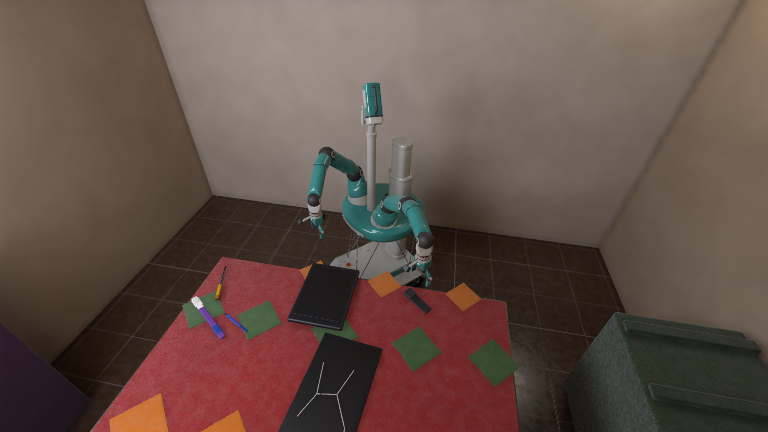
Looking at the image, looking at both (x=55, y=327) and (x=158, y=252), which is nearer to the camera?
(x=55, y=327)

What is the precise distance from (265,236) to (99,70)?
5.248 ft

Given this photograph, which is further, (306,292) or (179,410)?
(306,292)

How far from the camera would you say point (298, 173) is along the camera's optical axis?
316.8cm

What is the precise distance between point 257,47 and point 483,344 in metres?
2.450

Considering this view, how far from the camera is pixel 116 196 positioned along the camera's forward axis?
244.9 cm

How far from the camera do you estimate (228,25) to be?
2.461m

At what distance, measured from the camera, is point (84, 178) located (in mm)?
2206

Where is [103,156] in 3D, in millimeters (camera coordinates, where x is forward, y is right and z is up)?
(2313, -1863, 395)

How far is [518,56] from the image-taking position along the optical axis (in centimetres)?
225.3

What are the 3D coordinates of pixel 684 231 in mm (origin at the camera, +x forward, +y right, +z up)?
(2091, 1805, -93)

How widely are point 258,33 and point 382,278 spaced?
76.69 inches

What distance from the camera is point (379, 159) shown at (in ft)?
9.587

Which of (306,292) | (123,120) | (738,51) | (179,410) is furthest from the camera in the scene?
(123,120)

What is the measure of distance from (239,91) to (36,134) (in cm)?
126.5

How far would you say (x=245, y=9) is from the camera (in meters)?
2.374

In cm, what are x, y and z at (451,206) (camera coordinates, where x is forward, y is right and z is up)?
(309.0, 59.9, 8.4)

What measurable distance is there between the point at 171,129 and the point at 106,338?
1.627 metres

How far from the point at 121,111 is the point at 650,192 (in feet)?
12.261

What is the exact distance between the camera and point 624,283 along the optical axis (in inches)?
103.43

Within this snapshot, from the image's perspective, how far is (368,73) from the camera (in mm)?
2494

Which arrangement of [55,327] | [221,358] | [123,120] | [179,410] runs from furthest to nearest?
[123,120], [55,327], [221,358], [179,410]

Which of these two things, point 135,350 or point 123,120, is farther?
point 123,120
